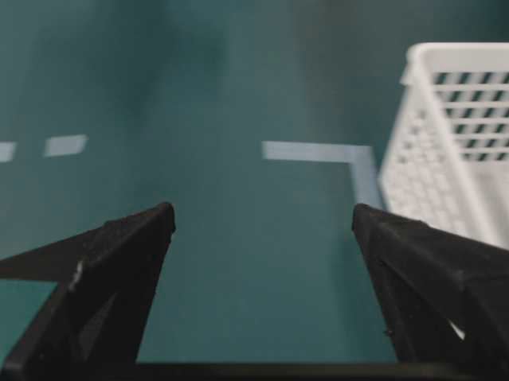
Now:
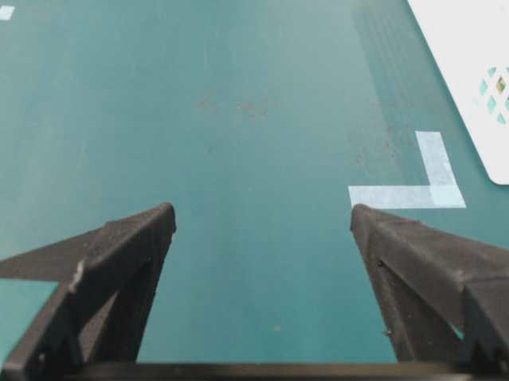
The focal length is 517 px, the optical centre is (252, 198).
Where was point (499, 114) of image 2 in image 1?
out of view
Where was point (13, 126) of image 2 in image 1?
out of view
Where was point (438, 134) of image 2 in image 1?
out of view
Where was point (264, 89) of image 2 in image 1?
out of view
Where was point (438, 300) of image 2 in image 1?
on the gripper
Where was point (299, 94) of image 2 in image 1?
out of view
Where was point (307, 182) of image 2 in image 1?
out of view
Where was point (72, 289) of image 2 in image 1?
on the gripper
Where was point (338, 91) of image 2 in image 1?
out of view
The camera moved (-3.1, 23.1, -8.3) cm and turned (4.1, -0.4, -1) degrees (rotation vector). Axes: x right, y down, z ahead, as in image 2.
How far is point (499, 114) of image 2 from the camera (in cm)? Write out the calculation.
Same point in image 1: out of view, so can't triangulate
Depth by eye ≈ 36.8 cm
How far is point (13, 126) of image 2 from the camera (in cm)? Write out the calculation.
Same point in image 1: out of view, so can't triangulate
Depth by eye ≈ 32.8 cm
